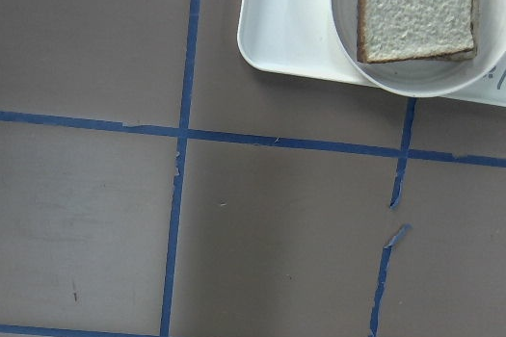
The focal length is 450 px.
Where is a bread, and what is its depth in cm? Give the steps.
Location: (416, 2)
Edge pixels: (359, 11), (477, 11)
Size in pixels = 477 - 359 = 118 px
Physical size ≈ 11.2 cm
Depth = focal length × physical size / size in pixels = 450 × 11.2 / 118 = 42.7 cm
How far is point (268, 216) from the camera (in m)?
0.490
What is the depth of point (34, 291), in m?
0.497
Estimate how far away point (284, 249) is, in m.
0.496
